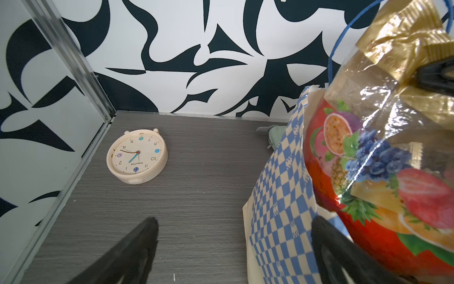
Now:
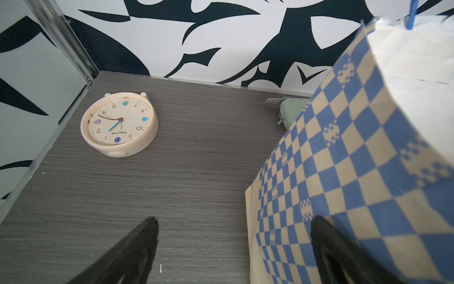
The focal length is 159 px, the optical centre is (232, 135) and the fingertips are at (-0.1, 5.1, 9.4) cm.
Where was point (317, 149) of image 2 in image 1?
[282, 171]
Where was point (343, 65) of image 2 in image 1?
[295, 125]
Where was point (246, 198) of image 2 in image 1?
[244, 213]
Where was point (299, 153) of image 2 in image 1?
[274, 174]
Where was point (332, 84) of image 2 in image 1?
[291, 134]
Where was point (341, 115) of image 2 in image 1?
[292, 152]
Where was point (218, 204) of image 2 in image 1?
[220, 220]
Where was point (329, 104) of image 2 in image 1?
[289, 145]
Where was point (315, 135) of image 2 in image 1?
[282, 162]
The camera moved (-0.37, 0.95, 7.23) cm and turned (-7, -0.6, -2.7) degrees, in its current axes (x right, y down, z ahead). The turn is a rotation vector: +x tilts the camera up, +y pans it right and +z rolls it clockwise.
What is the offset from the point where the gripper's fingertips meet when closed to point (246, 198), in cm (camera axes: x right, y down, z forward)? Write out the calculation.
Same point in image 1: (244, 213)
Lens distortion: small
Corrected for the turn = (244, 213) rotated by (7, 0.6, 2.7) degrees = (242, 191)
Disparity in y = 191 - 198 = -7 px, too small to triangulate
Depth ≈ 28.9 cm
Right of the camera ≈ 2.6 cm
Down from the camera ≈ 10.6 cm
Offset = (right, down, depth) - fingertips = (2.6, 10.6, 28.9) - (-0.1, 5.1, 9.4) = (2.7, 5.5, 19.5) cm
Would the fingertips close on that exact spot? no
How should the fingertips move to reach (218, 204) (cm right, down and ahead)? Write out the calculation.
Same point in image 1: (220, 220)
Lens distortion: small
Corrected for the turn = (220, 220) rotated by (7, 0.6, 2.7) degrees = (219, 196)
Disparity in y = 196 - 204 = -8 px, too small to triangulate
Depth ≈ 28.4 cm
Right of the camera ≈ -2.6 cm
Down from the camera ≈ 11.6 cm
Offset = (right, down, depth) - fingertips = (-2.6, 11.6, 28.4) - (-0.1, 5.1, 9.4) = (-2.5, 6.5, 19.0) cm
Would the fingertips close on that exact spot? no
